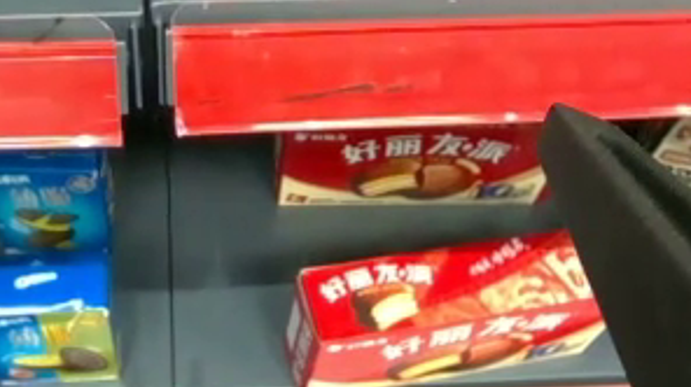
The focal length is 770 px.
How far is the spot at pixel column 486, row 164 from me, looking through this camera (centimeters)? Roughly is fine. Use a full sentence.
The range from the camera to the spot at pixel column 486, row 164 is 68 centimeters.

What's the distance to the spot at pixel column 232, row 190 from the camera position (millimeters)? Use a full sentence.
The camera sees the spot at pixel column 232, row 190 at a depth of 692 millimeters.

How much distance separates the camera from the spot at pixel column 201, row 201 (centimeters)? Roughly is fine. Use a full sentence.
The distance from the camera to the spot at pixel column 201, row 201 is 68 centimeters.

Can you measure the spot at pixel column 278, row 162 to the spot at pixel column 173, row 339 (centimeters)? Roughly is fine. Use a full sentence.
The spot at pixel column 173, row 339 lies at a distance from the spot at pixel column 278, row 162 of about 17 centimeters.

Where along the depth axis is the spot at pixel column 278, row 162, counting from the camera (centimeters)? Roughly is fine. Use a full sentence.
Seen from the camera, the spot at pixel column 278, row 162 lies at a depth of 65 centimeters.

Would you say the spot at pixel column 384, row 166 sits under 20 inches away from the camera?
No

